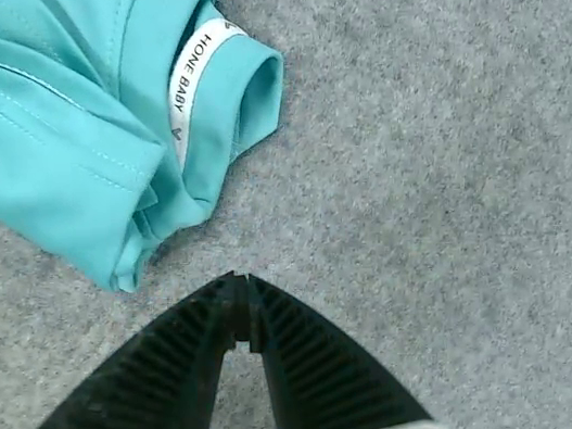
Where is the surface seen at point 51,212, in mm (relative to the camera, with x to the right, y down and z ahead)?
(-83, -1, 174)

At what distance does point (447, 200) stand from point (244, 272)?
4.30 inches

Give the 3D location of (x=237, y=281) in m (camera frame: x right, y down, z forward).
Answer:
(-0.013, 0.018, 0.132)

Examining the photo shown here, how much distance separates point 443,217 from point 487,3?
0.104 metres

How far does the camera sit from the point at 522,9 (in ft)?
0.794

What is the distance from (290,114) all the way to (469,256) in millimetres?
124

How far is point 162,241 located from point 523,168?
0.188 meters

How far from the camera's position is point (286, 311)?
119 mm

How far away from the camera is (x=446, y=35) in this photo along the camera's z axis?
0.234 metres

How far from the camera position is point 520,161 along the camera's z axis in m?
0.259

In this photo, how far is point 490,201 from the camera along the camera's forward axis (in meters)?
0.259

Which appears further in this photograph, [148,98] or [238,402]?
[238,402]

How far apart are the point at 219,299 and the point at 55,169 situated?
89 millimetres

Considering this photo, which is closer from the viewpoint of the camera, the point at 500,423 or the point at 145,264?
the point at 145,264

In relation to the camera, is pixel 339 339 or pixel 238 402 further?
pixel 238 402

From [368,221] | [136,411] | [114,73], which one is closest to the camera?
[136,411]

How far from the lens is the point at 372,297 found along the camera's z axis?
25.2cm

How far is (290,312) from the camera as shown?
0.118m

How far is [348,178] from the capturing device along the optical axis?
23.6 centimetres

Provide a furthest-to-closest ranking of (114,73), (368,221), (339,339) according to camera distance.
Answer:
(368,221), (114,73), (339,339)

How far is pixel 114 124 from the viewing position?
178 mm

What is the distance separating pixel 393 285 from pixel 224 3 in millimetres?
155

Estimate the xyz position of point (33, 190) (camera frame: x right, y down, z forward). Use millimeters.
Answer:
(-88, -8, 171)
